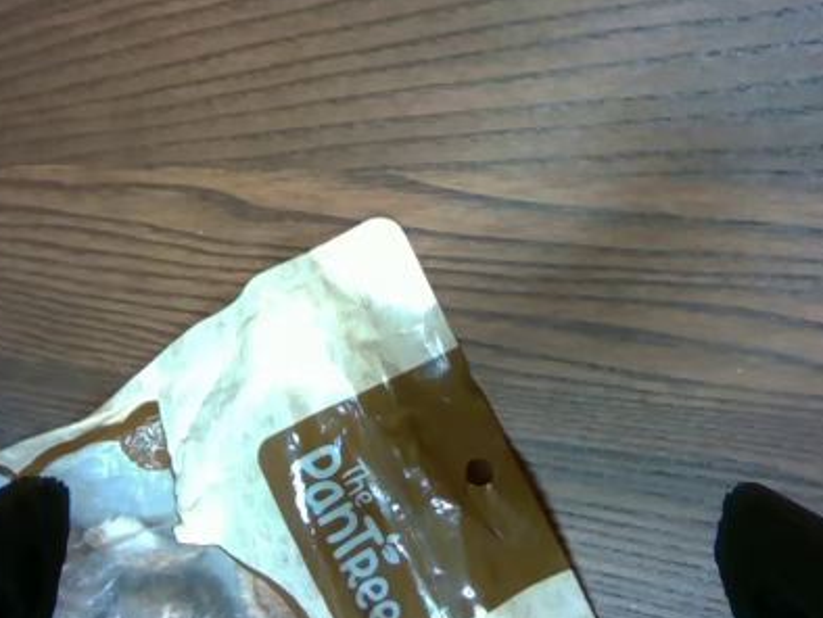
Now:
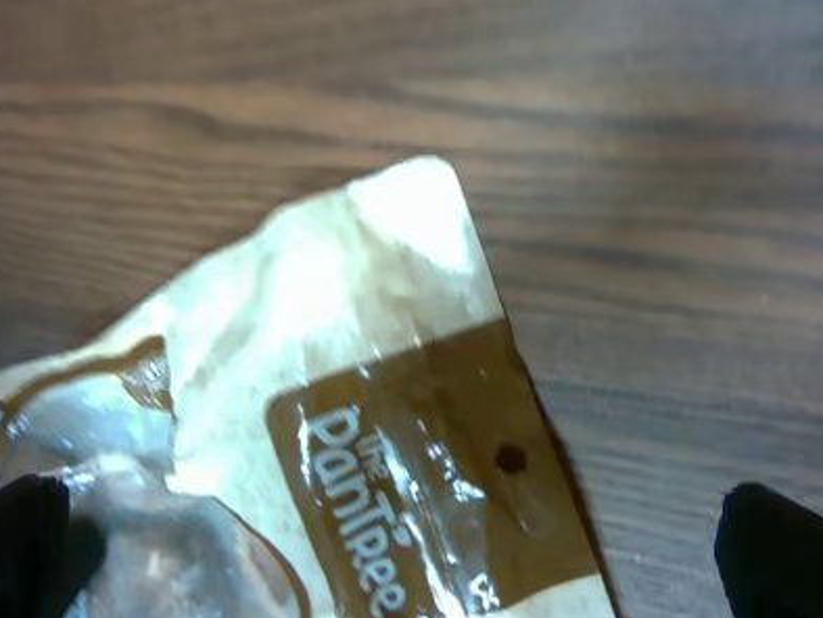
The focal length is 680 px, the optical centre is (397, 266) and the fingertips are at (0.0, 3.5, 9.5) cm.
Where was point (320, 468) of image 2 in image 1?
[311, 500]
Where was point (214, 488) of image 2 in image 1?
[217, 536]
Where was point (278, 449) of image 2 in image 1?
[273, 486]
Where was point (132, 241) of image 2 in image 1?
[164, 310]
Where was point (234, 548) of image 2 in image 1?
[240, 593]
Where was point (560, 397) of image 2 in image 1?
[559, 457]
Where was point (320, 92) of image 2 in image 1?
[344, 181]
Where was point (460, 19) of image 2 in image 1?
[471, 121]
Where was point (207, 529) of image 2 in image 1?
[213, 579]
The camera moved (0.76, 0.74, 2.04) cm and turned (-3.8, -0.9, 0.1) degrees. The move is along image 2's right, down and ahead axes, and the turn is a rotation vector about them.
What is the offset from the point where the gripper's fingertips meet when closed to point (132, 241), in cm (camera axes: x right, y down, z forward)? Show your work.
Same point in image 1: (164, 310)
Lens distortion: small
Without the rotation = (164, 310) rotated by (3.8, 0.9, -0.1) degrees = (176, 265)
Parallax in x = 176 - 132 = 44 px
Pixels from centre = 176 - 397 = -221 px
Depth = (focal length × move right - pixels from centre × move ahead) / parallax = (680 × 0.76 - (-221) × 2.04) / 44 = (516.8 - (-450.84)) / 44 = 967.64 / 44 = 22.0 cm
Right of the camera = (x - centre x) × depth / focal length = (132 - 397) × 22.0 / 680 = -8.6 cm
Down from the camera = (y - centre y) × depth / focal length = (241 - 266) × 22.0 / 680 = -0.8 cm
Offset = (right, down, depth) - fingertips = (-8.6, -0.8, 22.0) - (0.0, 3.5, 9.5) = (-8.6, -4.3, 12.5) cm
Would closing now pinch that exact spot? no
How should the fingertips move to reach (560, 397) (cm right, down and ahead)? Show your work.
Same point in image 1: (559, 457)
Lens distortion: small
Without the rotation = (559, 457) rotated by (3.8, 0.9, -0.1) degrees = (568, 410)
Parallax in y = 410 - 397 = 13 px
Pixels from centre = 410 - 266 = 144 px
Depth = (focal length × move down - pixels from centre × move ahead) / parallax = (680 × 0.74 - 144 × 2.04) / 13 = (503.2 - 293.76) / 13 = 209.44 / 13 = 16.1 cm
Right of the camera = (x - centre x) × depth / focal length = (560 - 397) × 16.1 / 680 = 3.9 cm
Down from the camera = (y - centre y) × depth / focal length = (397 - 266) × 16.1 / 680 = 3.1 cm
Offset = (right, down, depth) - fingertips = (3.9, 3.1, 16.1) - (0.0, 3.5, 9.5) = (3.9, -0.4, 6.6) cm
Would closing now pinch that exact spot? no
